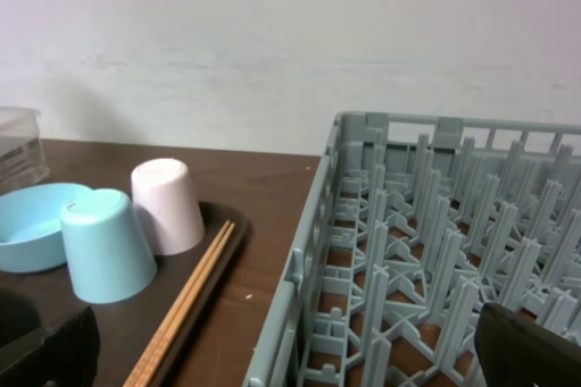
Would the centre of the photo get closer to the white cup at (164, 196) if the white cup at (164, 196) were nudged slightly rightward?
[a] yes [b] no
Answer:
[a] yes
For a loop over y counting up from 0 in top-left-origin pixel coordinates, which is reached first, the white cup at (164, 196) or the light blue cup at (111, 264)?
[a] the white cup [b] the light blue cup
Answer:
[a] the white cup
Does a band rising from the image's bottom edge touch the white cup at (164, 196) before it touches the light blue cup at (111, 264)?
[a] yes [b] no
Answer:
[b] no
